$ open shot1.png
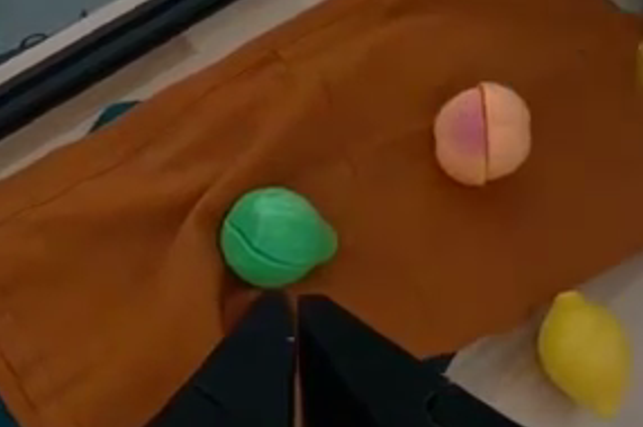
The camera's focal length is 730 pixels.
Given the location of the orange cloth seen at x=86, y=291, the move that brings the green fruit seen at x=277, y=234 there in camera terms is 9.6 centimeters to the left, 2.9 centimeters down and 1.9 centimeters forward.
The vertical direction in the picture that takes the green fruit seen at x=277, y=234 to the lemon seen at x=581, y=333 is down.
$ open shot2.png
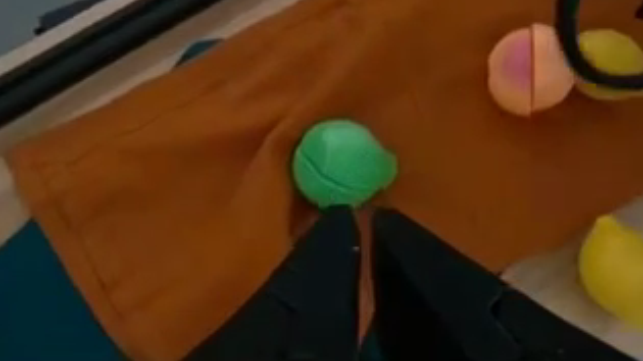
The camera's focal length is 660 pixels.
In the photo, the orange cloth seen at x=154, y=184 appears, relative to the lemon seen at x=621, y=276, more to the left.
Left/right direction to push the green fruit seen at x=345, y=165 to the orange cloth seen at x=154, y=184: left.
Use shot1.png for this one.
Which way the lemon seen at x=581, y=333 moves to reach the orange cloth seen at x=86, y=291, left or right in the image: left.
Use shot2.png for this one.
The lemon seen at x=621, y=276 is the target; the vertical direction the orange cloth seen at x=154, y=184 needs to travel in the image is down.
